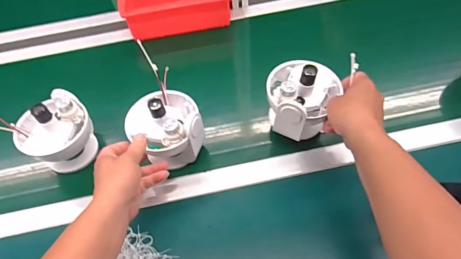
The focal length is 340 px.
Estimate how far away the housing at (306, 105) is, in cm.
55.0
